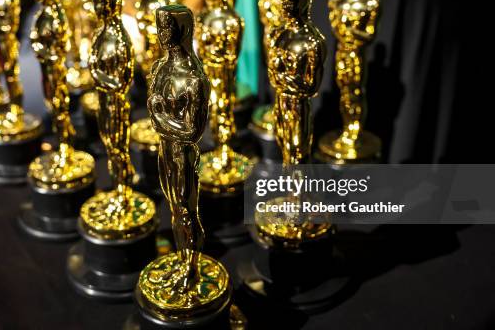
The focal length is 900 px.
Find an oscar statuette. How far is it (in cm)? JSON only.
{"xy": [295, 234], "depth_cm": 93.4}
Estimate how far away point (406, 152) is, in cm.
122.5
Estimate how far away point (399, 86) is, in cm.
122.8
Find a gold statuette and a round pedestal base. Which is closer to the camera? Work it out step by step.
Gold statuette: at (178, 179), depth ≈ 85.4 cm
Round pedestal base: at (297, 277), depth ≈ 94.8 cm
Depths: 85.4 < 94.8
Closer: gold statuette
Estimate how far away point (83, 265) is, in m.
1.016
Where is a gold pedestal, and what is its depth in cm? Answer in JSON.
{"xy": [188, 301], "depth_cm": 85.6}
